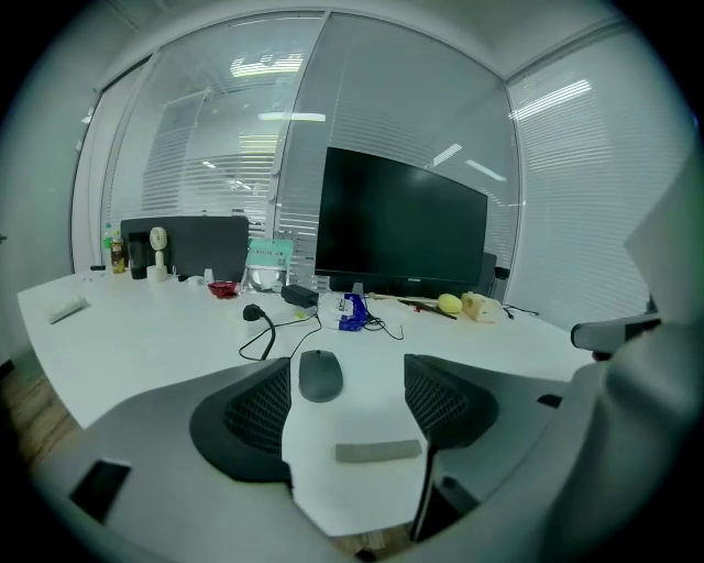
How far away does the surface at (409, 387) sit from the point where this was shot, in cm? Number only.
8.2
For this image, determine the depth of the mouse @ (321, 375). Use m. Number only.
0.202
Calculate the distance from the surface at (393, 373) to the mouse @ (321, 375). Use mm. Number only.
125
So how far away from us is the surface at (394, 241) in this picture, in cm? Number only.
46.5
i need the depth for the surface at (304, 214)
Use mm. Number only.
563
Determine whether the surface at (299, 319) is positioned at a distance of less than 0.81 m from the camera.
Yes.
